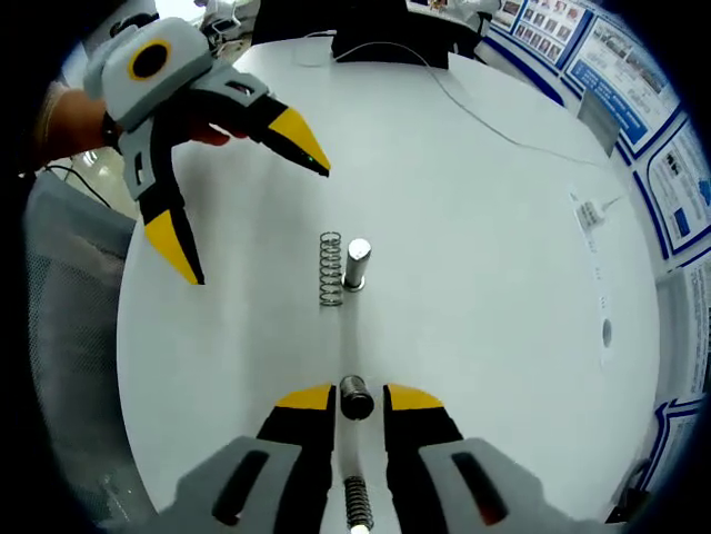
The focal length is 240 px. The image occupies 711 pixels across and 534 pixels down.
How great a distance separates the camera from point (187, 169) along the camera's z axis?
7.46 inches

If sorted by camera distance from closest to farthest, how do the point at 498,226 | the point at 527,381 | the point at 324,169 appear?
the point at 324,169, the point at 527,381, the point at 498,226

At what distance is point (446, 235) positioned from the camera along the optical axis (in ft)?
0.62

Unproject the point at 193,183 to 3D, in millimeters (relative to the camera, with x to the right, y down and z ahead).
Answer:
(-172, -95, 185)

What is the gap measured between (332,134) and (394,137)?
0.218 feet

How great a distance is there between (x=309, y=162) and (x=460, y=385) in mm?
187

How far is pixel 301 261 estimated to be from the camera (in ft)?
0.56

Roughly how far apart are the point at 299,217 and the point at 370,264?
0.07 m

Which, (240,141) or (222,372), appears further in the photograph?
(240,141)

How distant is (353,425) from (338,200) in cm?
17.4

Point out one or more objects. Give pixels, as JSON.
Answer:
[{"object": "small pin", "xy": [356, 396]}]

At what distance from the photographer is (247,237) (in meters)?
0.17

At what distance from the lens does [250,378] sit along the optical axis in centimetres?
14.3

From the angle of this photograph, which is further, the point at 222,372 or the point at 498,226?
the point at 498,226

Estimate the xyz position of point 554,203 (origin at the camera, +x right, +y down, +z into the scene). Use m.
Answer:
(0.264, -0.097, 0.225)

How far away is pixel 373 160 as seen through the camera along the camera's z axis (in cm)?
20.6

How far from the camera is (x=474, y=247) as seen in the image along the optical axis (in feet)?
0.62

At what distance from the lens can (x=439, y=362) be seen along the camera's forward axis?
0.519ft
